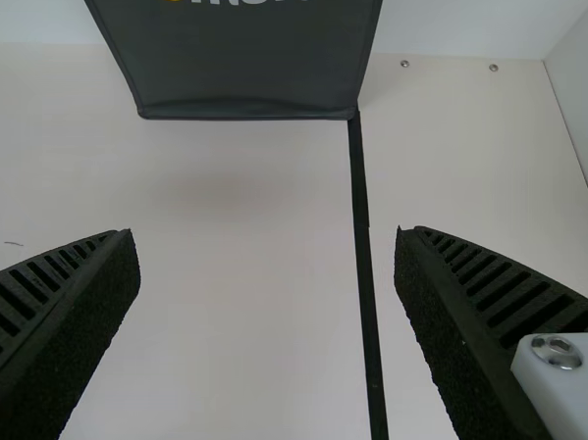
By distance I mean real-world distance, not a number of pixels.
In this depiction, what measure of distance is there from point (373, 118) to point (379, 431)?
387mm

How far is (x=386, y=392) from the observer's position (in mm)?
397

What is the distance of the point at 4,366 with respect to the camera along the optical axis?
66 mm

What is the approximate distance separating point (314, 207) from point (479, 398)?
1.357 feet

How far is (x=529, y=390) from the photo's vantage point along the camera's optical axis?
6.1 cm

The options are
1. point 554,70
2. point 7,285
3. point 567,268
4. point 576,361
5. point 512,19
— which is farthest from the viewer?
point 554,70

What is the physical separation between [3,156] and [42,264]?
51.5cm

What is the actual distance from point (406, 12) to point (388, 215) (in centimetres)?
29.1

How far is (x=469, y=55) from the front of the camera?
1.952ft

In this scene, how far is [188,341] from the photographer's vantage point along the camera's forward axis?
1.337ft

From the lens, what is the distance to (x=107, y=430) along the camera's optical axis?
14.61 inches

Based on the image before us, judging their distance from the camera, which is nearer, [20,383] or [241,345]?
[20,383]

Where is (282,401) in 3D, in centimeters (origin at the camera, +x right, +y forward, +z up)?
(-1.2, 38.9, -18.3)

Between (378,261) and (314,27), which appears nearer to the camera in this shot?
(314,27)

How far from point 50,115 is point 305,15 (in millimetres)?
376

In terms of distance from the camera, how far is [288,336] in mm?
415

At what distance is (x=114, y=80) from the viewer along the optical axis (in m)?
0.55

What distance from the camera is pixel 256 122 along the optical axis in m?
0.53

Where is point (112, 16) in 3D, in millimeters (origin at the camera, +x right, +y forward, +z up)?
(-183, 381, 205)

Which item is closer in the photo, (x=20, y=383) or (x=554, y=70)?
(x=20, y=383)

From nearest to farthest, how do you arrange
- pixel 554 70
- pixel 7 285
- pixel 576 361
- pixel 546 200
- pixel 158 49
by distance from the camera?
pixel 576 361, pixel 7 285, pixel 158 49, pixel 546 200, pixel 554 70

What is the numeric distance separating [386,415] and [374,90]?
16.66 inches

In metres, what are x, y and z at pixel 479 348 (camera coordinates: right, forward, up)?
(0.034, 0.070, -0.024)
